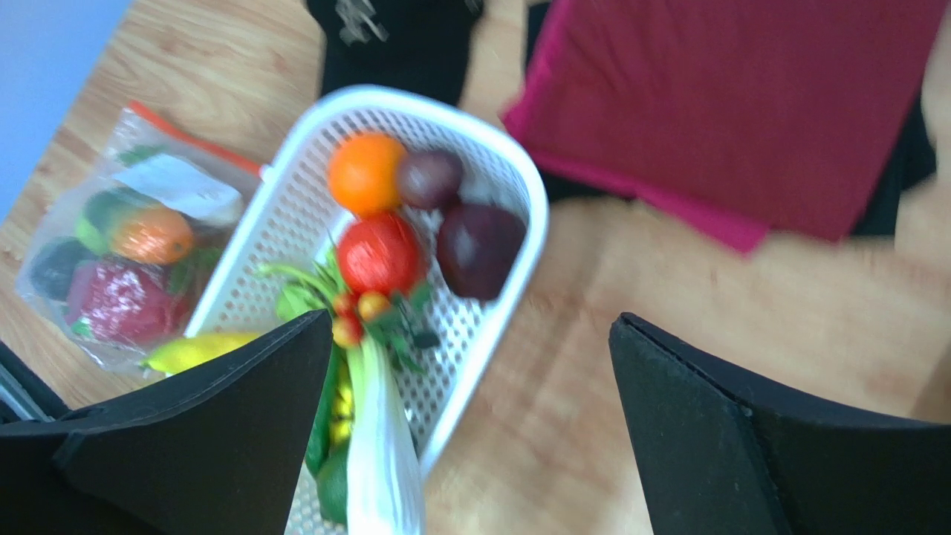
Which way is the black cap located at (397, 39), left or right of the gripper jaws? Left
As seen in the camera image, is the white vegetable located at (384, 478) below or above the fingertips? Below
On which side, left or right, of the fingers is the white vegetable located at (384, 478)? Left
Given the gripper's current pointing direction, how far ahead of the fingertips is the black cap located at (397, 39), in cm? 36 centimeters
